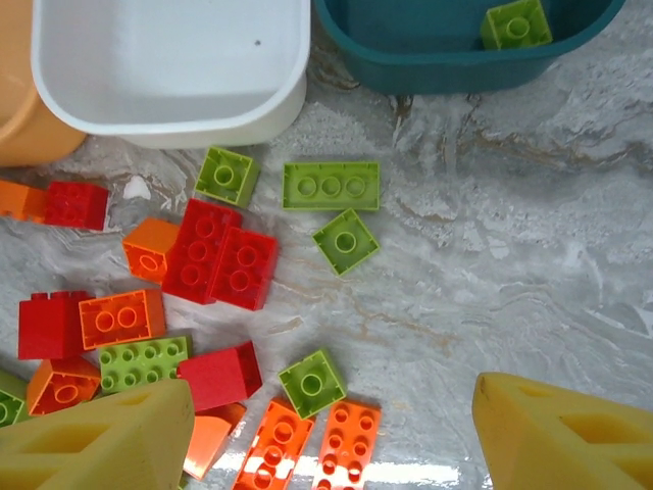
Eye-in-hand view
If something is placed just right of the small lime brick seen at x=345, y=240 in the picture, is it on the side of the small lime brick seen at x=345, y=240 that faces the green square brick seen at x=228, y=178?
[A] no [B] yes
Answer:
A
If the lime green lego seen at x=515, y=25 and the small lime brick seen at x=345, y=240 traded places, would the small lime brick seen at x=345, y=240 then be on the left or right of the lime green lego seen at x=515, y=25 in the photo?
[A] left [B] right
Answer:
B
If you nudge a selection box from the lime green lego seen at x=515, y=25 to the green square brick seen at x=228, y=178 on this image using arrow keys, do you press right or left?
[A] left [B] right
Answer:
A
If you cropped rows off the bottom of the photo one at a time, which of the small lime brick seen at x=345, y=240 or the lime green lego seen at x=515, y=25 would disappear first?
[A] the lime green lego [B] the small lime brick
Answer:
B
